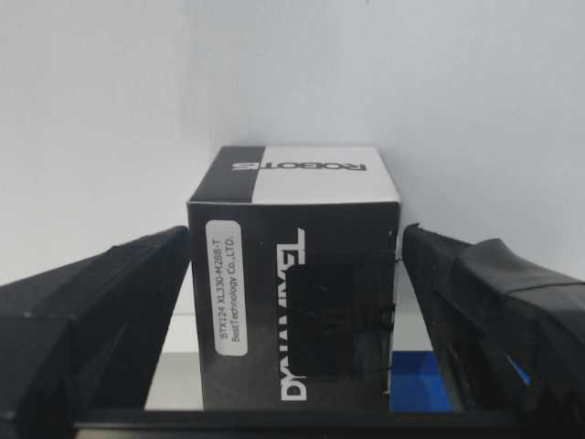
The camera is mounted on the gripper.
The vector from the surface at (546, 188) to the black box at pixel (296, 302) has a length of 4 inches.
For the surface at (547, 174) versus the black box at pixel (296, 302), closer to the camera is the black box at pixel (296, 302).
In this image, the depth of the surface at (406, 128) is roughly 7 inches.
The surface at (458, 49) appears at a camera distance of 7 inches.
Relative to the camera, the surface at (271, 141) sits at a depth of 7 inches.
